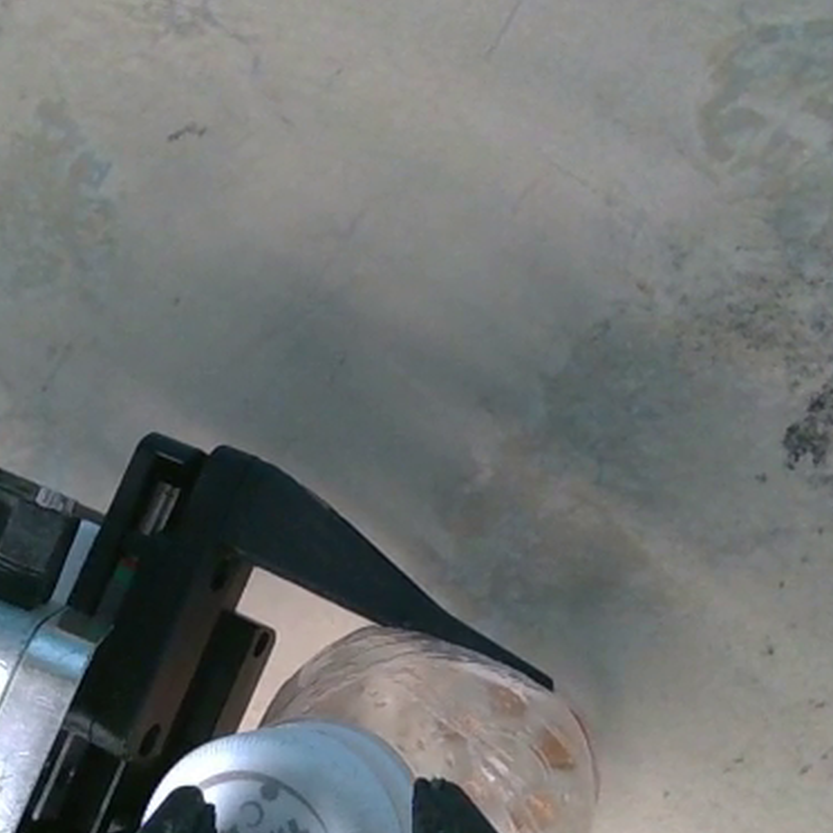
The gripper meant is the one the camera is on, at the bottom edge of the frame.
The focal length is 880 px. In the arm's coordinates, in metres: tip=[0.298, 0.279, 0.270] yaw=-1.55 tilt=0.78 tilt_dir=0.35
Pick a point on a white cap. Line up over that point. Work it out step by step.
White cap: pixel (310, 798)
Where the gripper would land: (337, 823)
Gap right in the image ≈ -0.003 m
Gap up in the image ≈ 0.003 m
Image right, in the arm's axes = (cos(yaw), sin(yaw)) = (cos(-1.55), sin(-1.55)) = (0.021, -1.000)
Image up, in the arm's axes = (-sin(yaw), cos(yaw)) = (1.000, 0.021)
Move = gap right × image right + gap up × image up = -0.003 × (0.021, -1.000) + 0.003 × (1.000, 0.021) = (0.003, 0.003) m
Goal = tip + move = (0.298, 0.279) + (0.003, 0.003) = (0.301, 0.282) m
Distance to move = √(0.003² + 0.003²) = 0.004 m
Already lined up (within 0.02 m)? 0.004 < 0.02, so yes
